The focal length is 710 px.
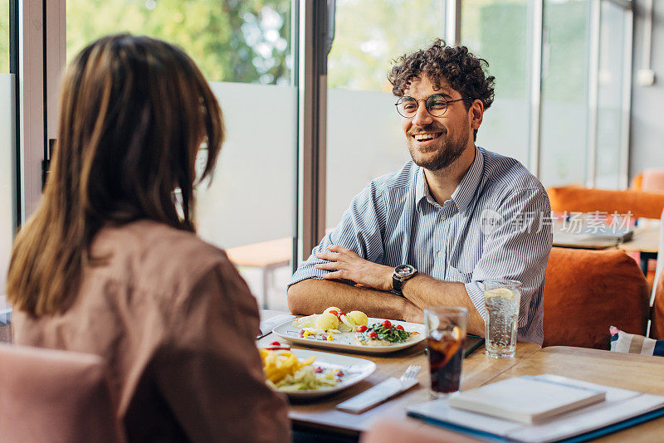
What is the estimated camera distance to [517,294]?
1479mm

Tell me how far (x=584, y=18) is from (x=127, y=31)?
671 cm

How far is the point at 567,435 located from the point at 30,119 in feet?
5.46

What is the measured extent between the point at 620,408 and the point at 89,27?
2061mm

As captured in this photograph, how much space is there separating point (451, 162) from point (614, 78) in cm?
642

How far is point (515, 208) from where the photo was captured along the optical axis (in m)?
1.98

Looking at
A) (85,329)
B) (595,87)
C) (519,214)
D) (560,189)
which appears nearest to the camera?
(85,329)

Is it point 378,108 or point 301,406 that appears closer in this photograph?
point 301,406

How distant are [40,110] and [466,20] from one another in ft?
10.9

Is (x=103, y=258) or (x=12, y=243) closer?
(x=103, y=258)

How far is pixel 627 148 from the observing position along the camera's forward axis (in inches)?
318

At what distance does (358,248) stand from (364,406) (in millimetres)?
1028

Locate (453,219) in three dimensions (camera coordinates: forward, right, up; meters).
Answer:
(2.08, 0.36, 0.01)

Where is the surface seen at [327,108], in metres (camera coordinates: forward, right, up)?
(3.29, -0.02, 0.53)

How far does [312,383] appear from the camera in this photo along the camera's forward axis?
1.20 m

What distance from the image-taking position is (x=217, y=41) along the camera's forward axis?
7832 millimetres

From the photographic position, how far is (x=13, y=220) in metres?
2.06

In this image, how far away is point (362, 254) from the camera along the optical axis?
7.04 ft

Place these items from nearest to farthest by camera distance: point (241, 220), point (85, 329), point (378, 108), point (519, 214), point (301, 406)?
point (85, 329) < point (301, 406) < point (519, 214) < point (241, 220) < point (378, 108)

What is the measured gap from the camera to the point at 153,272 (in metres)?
0.88

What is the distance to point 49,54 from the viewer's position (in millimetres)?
2047

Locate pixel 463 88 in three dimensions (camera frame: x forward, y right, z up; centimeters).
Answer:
(218, 41, 41)

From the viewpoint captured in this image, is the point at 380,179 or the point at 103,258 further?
the point at 380,179
